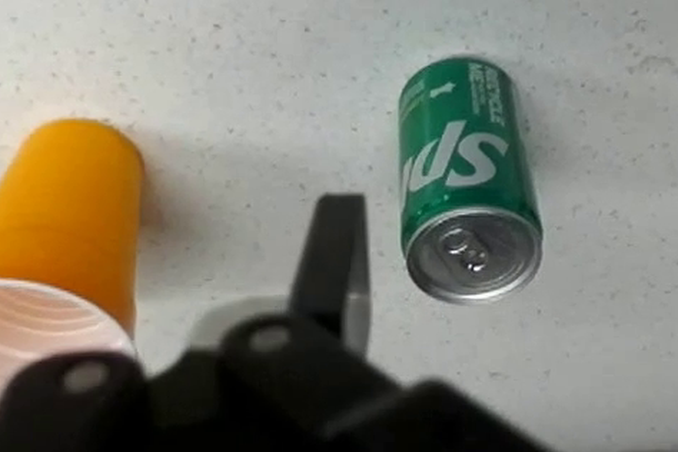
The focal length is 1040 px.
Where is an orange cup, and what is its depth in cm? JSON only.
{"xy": [70, 271], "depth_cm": 39.8}
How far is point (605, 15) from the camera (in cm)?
46.8
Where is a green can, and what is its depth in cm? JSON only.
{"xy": [471, 196], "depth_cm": 40.2}
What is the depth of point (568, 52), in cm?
48.0
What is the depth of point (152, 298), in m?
0.563
